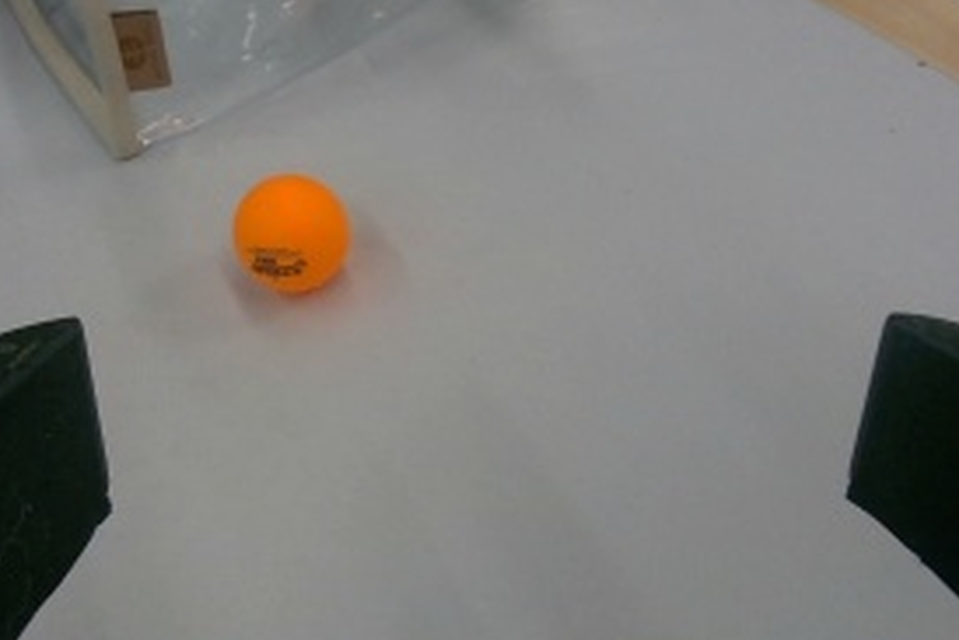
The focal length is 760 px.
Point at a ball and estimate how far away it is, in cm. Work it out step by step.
Location: (295, 236)
Edge pixels: (292, 176), (292, 295)
Size in pixels = 295 - 176 = 119 px
True size ~ 4.0 cm
Depth = focal length * true size / size in pixels = 760 * 4.0 / 119 = 25.5 cm
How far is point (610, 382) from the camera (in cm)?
24.9
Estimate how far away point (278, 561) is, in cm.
21.7
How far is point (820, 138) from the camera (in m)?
0.316
